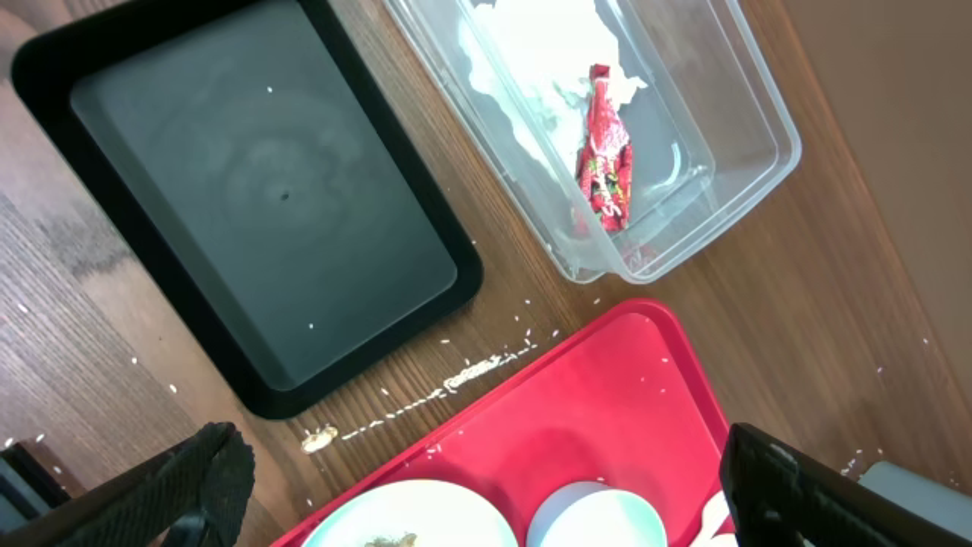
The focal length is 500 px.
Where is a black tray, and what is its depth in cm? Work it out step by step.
Location: (258, 198)
Endpoints: (131, 249), (379, 86)
Size in the image = sqrt((379 - 131)^2 + (249 - 86)^2) = 297 px
True size: about 20.6 cm
Distance from the camera = focal length * true size / size in the image = 500 * 20.6 / 297 = 34.7 cm
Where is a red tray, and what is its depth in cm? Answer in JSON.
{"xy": [608, 411], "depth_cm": 43.7}
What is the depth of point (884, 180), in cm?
53.5
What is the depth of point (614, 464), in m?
0.44
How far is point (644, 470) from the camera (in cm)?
44.9
